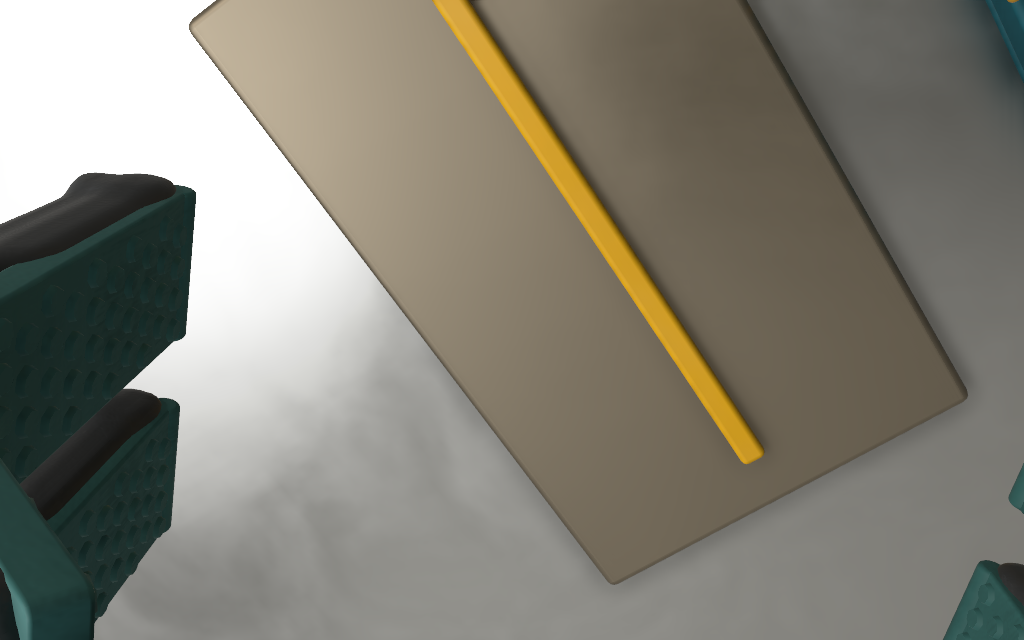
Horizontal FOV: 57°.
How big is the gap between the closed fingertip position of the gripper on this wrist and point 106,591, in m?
0.06

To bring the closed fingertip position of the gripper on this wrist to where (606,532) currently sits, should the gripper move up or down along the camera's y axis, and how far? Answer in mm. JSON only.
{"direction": "down", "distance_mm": 52}

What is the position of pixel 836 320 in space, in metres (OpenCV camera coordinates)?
(0.096, 0.000, 0.278)

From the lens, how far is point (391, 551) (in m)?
0.33

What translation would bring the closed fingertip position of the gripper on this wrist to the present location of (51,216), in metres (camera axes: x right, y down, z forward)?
(-0.058, -0.028, -0.032)

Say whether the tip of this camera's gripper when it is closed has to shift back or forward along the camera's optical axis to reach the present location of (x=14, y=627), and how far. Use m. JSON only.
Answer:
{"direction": "back", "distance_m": 0.079}

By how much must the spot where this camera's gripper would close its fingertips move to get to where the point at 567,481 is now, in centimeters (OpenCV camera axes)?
(0.7, 3.4, 17.4)

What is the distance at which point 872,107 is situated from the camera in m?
0.27

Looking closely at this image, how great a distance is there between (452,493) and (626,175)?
0.12 meters

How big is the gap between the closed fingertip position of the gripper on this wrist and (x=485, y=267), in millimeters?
154

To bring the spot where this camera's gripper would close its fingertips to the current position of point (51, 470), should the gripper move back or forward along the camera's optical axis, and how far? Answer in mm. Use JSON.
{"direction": "back", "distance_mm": 21}

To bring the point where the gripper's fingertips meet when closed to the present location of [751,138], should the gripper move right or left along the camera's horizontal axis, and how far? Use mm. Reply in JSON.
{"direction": "right", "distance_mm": 55}

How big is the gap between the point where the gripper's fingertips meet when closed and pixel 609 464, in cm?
17.5

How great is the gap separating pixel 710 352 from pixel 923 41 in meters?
0.10

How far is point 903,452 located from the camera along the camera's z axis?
0.30 metres

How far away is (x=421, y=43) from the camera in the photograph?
0.26 metres

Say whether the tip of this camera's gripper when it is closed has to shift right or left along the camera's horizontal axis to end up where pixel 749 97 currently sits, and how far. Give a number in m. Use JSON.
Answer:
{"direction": "right", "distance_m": 0.054}

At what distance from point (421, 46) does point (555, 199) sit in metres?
0.06

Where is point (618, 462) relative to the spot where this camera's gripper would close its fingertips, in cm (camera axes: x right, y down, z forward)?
(2.3, 2.8, 17.1)

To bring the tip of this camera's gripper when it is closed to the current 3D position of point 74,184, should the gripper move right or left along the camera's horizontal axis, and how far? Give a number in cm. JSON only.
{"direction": "left", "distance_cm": 6.1}
